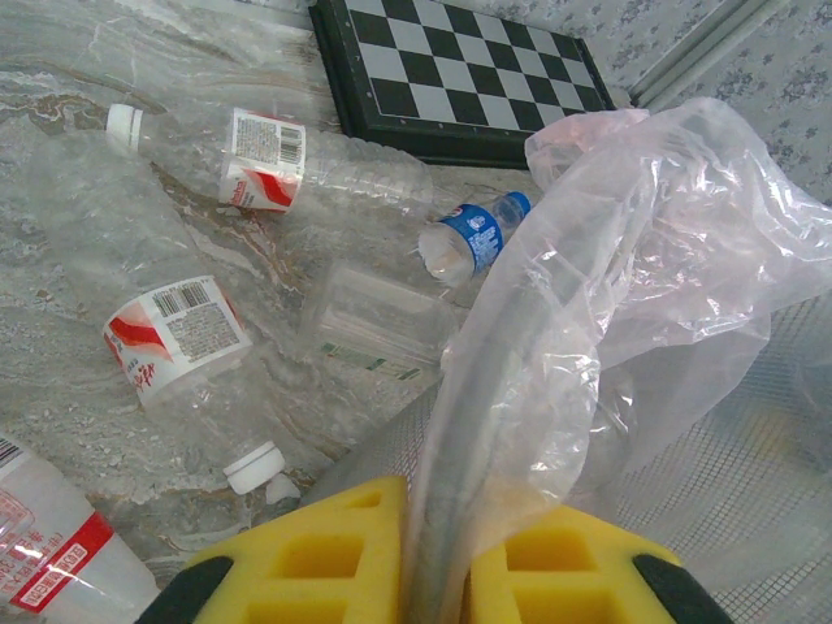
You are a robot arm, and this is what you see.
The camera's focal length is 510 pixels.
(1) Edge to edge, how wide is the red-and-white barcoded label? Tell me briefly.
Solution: That'd be about 6.5cm.
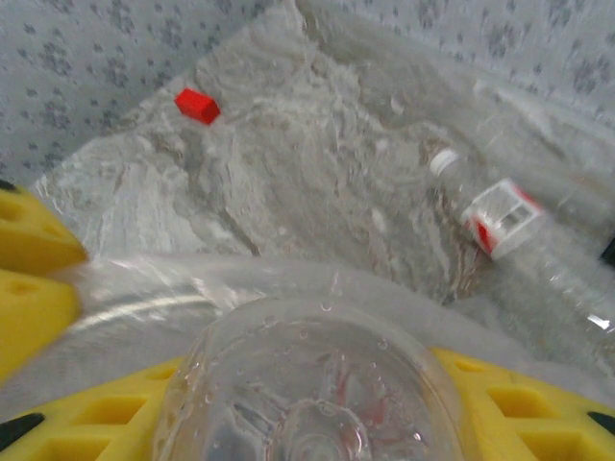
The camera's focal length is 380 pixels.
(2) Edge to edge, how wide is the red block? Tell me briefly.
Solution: That'd be about 4.1cm.
